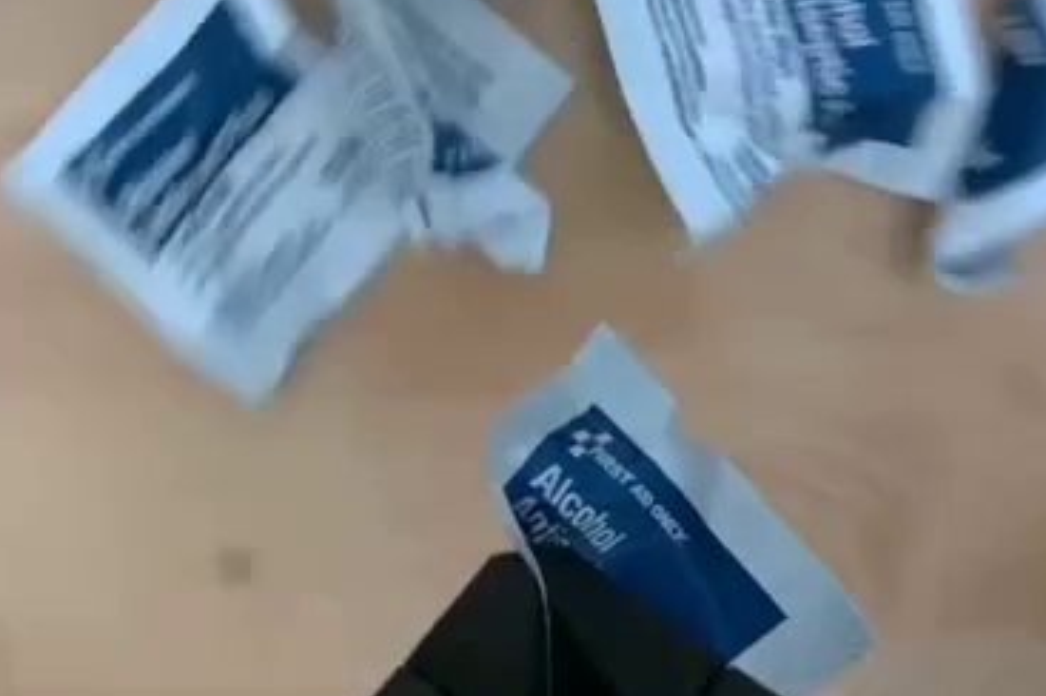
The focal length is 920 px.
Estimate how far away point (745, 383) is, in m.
0.16
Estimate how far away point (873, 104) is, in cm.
12.9
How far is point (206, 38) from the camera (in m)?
0.13
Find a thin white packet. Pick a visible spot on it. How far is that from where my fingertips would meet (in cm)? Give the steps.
Where the fingertips would meet: pixel (529, 585), depth: about 10.9 cm
Thin white packet: pixel (200, 169), depth: about 13.7 cm
Ahead = object depth - fingertip depth = 13.7 - 10.9 = 2.8 cm
Right of the fingertips: about -4.6 cm
Down from the fingertips: about -5.7 cm
Straight-line distance = sqrt(ahead^2 + right^2 + down^2) = sqrt(2.8^2 + (-4.6)^2 + (-5.7)^2) = 7.8 cm
